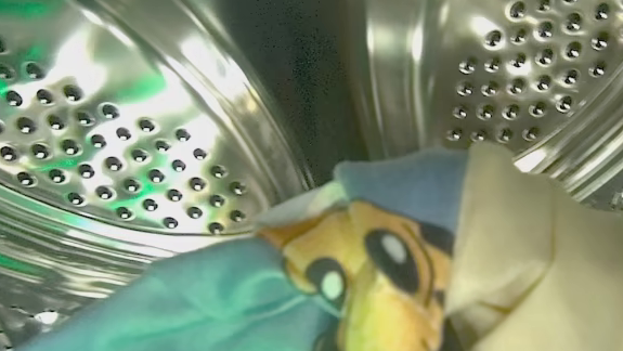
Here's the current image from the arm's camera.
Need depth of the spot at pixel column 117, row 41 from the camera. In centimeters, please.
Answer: I'd estimate 28.8 centimeters.
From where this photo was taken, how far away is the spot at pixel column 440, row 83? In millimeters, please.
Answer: Depth: 300 millimeters.
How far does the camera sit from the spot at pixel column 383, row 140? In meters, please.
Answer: About 0.295 meters from the camera.
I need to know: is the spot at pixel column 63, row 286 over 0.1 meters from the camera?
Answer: Yep
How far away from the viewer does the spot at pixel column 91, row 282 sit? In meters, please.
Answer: It's 0.331 meters away.
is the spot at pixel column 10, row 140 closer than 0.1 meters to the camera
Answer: Nope
